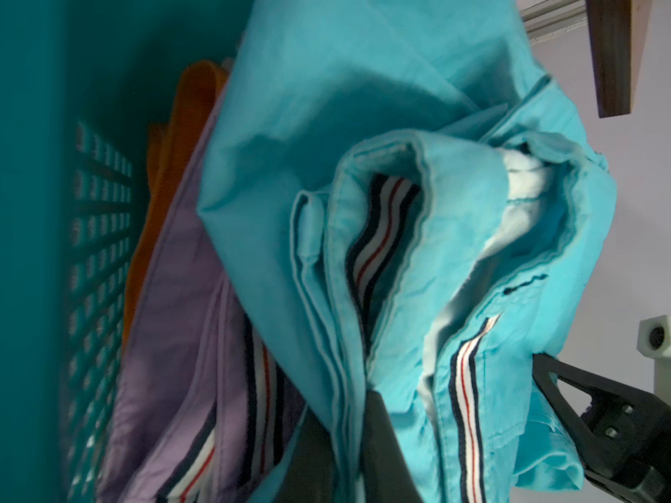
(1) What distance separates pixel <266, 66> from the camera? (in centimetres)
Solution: Pixel <266, 66> sits about 6.0 cm away.
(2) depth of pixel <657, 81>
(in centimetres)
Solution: The depth is 38.8 cm.
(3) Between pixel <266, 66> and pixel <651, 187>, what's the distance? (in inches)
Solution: Best guess: 22.4 in.
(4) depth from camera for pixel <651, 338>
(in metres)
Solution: I'd say 0.194 m.
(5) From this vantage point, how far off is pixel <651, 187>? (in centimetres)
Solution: Looks like 39.3 cm.
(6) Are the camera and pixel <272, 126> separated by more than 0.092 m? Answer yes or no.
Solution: no
